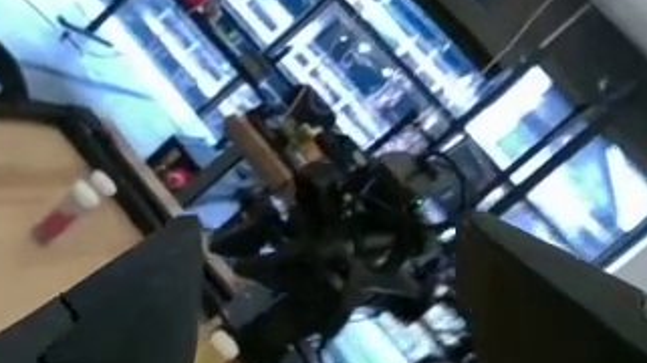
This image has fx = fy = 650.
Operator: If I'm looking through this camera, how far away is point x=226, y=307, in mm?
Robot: Roughly 768mm.
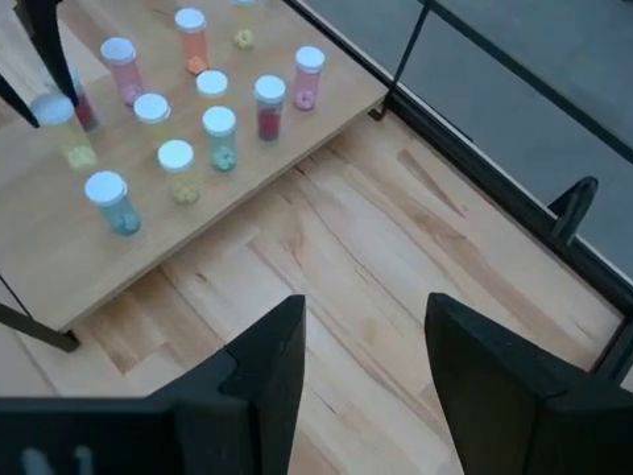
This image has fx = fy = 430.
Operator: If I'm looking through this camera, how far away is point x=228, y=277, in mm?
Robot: Roughly 410mm.
